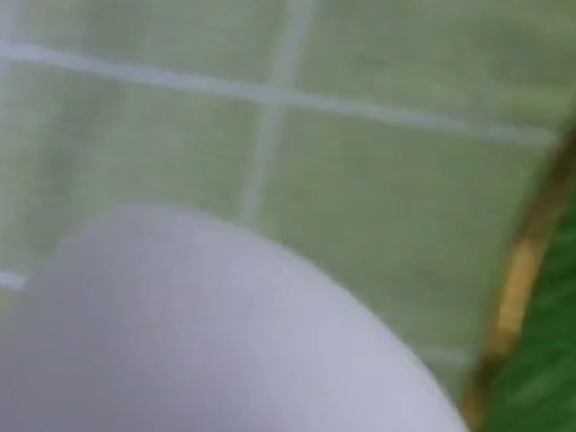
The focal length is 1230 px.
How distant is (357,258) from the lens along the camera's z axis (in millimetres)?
201

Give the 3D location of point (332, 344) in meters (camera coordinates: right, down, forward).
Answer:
(0.004, 0.011, 0.104)

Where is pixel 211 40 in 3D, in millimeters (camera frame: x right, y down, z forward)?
(-12, -28, 195)

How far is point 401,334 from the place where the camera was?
0.669ft

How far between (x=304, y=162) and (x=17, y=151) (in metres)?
0.047

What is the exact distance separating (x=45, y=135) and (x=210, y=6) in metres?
0.035

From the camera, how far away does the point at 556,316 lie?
0.626 ft

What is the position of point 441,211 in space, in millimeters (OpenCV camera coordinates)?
(25, -1, 199)

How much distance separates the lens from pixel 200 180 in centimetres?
20.0

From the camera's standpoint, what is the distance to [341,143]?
19.7 centimetres

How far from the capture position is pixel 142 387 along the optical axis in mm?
98

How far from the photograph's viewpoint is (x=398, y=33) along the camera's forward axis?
0.193m

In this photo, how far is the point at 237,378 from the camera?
0.322ft

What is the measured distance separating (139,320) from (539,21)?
0.108 meters

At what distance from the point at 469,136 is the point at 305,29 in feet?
0.101

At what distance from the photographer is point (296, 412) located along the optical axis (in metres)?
0.097

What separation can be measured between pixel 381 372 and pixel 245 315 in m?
0.012

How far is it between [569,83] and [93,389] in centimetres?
11.6
